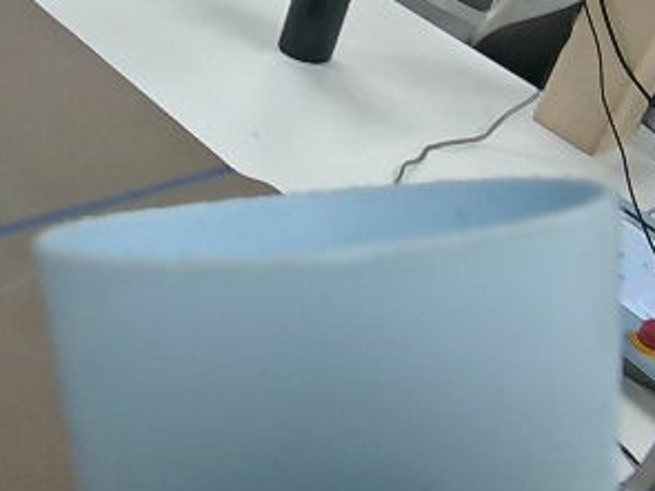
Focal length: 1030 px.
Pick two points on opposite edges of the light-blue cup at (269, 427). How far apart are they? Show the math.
Actual span ≈ 6.9 cm
Endpoints: (67, 427), (613, 427)
Apparent span = 613 - 67 = 546 px
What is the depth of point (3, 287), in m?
0.619
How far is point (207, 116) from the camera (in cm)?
108.0
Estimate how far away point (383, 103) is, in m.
1.221
